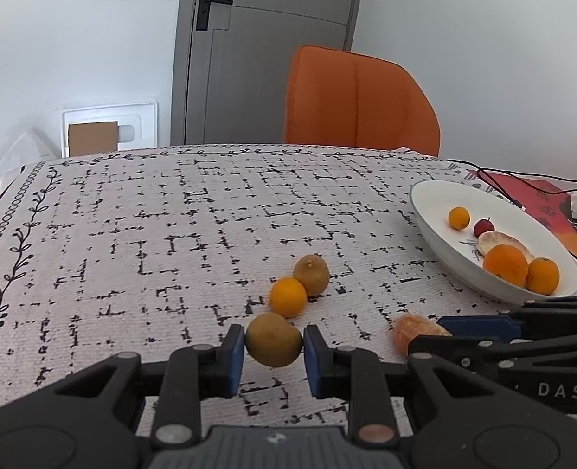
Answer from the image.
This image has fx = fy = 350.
[request] Depth of the brown-green round fruit at (273, 339) from the viewer (millimeters)?
[reply] Roughly 137 millimetres.
[request] Is it the case that point (44, 350) is closer to the camera than the patterned tablecloth at (140, 229)? Yes or no?
[reply] Yes.
[request] the depth at point (169, 4) (millimeters)?
[reply] Roughly 1216 millimetres.
[request] Depth estimate for point (16, 395), please. Measure in millimeters.
[reply] Roughly 124 millimetres.
